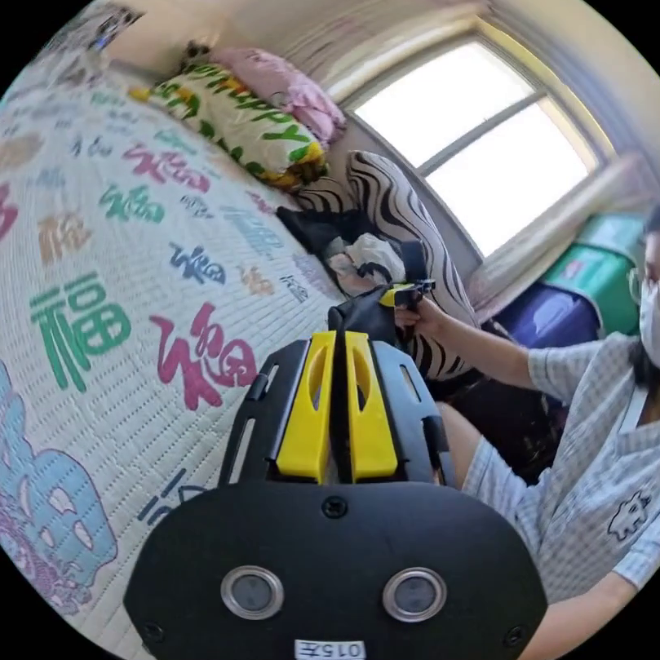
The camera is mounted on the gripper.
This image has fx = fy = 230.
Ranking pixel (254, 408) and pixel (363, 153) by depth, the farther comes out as pixel (363, 153).
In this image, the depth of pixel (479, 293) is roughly 1085 mm.
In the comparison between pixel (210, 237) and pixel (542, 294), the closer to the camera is pixel (210, 237).
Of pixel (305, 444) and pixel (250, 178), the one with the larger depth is pixel (250, 178).
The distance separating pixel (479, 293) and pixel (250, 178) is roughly 1233 mm.
